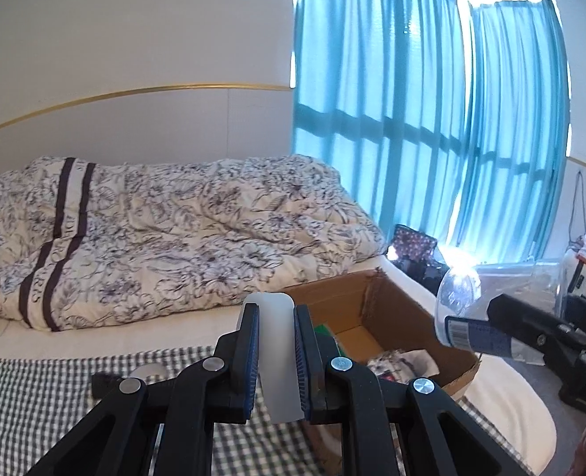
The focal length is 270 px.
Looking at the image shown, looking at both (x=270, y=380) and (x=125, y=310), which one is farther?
(x=125, y=310)

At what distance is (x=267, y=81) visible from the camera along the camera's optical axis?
118.5 centimetres

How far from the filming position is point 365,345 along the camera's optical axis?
1.670 ft

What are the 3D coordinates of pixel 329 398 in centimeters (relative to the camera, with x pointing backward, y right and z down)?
(-6.8, 1.1, 4.6)

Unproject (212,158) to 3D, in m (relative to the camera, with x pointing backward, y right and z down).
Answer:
(-1.236, -0.384, -0.388)

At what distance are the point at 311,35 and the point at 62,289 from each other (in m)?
1.580

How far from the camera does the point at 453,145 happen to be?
6.070 ft

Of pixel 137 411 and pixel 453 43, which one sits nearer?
pixel 137 411

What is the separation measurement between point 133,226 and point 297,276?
536 mm

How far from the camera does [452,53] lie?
1.484 meters

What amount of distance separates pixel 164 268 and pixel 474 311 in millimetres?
623

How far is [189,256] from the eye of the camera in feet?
2.158

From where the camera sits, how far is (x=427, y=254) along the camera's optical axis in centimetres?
193.7

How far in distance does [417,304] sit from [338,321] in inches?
6.67

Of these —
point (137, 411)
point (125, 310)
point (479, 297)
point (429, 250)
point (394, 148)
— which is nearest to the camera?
point (137, 411)

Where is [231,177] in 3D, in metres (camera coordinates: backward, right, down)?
(-0.872, -0.202, -0.200)

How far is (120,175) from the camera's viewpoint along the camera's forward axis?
87.5 cm

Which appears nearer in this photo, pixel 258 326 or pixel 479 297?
pixel 258 326

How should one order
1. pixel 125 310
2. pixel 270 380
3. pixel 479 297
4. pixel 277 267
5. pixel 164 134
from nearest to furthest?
pixel 270 380
pixel 479 297
pixel 125 310
pixel 277 267
pixel 164 134

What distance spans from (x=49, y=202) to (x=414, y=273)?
204.2 cm

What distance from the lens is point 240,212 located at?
793 mm

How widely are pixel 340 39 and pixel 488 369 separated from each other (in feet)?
5.406

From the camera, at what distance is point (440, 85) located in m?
1.573
